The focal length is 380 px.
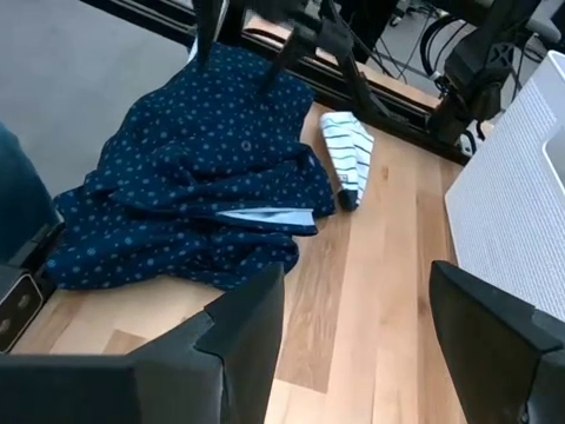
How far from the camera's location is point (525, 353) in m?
0.059

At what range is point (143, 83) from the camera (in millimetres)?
1789

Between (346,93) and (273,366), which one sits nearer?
(273,366)

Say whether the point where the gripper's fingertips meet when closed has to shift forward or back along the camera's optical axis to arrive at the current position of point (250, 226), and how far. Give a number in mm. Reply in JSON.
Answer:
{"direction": "forward", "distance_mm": 229}

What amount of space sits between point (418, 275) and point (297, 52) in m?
0.274

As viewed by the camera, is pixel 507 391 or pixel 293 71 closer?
pixel 507 391

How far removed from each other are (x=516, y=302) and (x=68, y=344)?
309 mm

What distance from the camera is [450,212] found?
496 mm

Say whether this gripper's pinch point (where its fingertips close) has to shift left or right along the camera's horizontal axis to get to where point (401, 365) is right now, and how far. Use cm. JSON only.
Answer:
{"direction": "right", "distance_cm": 9.3}

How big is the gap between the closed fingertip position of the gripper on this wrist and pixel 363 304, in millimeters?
295

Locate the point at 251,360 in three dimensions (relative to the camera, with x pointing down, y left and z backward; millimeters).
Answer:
(30, 6, -77)

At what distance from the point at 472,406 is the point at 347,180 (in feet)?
1.252

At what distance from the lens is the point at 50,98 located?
5.185 ft

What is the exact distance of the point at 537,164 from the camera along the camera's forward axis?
348 millimetres

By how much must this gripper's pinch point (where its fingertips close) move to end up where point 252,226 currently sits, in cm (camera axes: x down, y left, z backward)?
(-0.6, 4.6, -22.9)

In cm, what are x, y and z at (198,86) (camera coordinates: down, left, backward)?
(-13.0, 8.6, -40.9)

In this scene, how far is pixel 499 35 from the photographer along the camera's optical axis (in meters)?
0.453

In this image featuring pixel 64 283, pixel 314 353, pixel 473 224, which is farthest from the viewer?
pixel 473 224

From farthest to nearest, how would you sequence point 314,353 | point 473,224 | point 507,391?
point 473,224 > point 314,353 > point 507,391

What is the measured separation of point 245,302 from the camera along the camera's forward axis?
0.080 meters

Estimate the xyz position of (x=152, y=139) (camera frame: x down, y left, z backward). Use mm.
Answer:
(-66, 117, -360)

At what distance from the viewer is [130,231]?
29.8cm

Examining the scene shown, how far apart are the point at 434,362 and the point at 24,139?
1553mm

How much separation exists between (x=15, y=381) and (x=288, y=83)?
45.6 cm

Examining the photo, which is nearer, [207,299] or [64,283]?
[64,283]

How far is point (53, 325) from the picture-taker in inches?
11.72

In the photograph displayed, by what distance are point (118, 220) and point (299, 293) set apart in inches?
6.82
